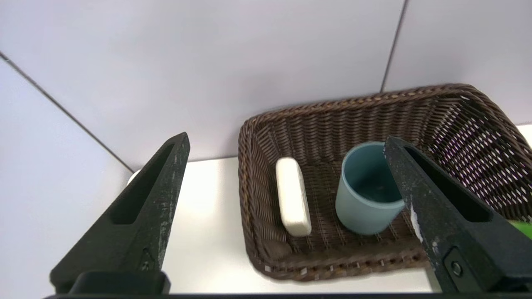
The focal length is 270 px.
1. For my lab report, what is the width of the white block at pixel (292, 197)?
around 32 mm
2. Quick one: depth of the blue-grey cup at pixel (368, 212)?
around 263 mm
3. Longest visible extent of the white block at pixel (292, 197)?
around 96 mm
